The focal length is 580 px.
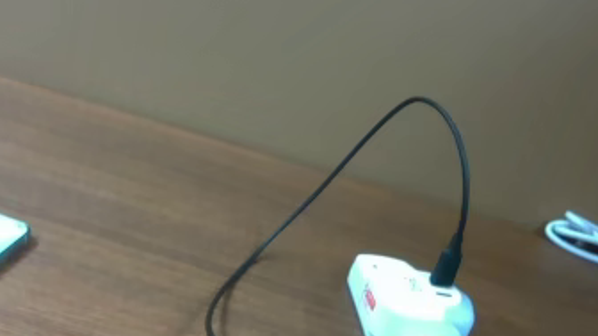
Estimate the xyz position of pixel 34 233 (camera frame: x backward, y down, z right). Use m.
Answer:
(-0.402, 0.047, -0.188)

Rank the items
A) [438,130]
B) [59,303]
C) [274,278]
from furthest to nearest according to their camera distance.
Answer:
[438,130] → [274,278] → [59,303]

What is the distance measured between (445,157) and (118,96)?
0.369 meters

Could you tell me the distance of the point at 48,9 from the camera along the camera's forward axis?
1.954 feet

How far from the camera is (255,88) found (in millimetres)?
623

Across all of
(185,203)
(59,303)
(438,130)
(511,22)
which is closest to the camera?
(59,303)

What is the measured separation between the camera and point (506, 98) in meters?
0.619

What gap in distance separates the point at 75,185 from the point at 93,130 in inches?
4.41

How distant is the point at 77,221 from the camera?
430 millimetres

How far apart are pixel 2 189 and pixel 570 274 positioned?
1.781 feet

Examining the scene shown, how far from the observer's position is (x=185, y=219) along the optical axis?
47.7 centimetres

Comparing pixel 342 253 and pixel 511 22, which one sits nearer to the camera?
pixel 342 253

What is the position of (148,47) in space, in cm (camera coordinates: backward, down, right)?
(-60.9, -12.9, -16.1)

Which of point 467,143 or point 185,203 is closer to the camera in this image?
point 185,203

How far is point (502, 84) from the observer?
0.612m

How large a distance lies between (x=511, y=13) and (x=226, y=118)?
12.31 inches

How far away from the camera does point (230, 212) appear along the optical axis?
0.508 metres

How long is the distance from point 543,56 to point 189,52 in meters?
0.366

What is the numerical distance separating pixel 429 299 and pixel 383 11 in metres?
0.322

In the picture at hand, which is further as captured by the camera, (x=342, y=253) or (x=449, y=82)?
(x=449, y=82)

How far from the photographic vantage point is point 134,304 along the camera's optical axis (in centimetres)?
36.9

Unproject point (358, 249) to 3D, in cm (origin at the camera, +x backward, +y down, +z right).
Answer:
(-51.8, 7.3, 5.2)

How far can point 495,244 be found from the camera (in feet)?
2.015
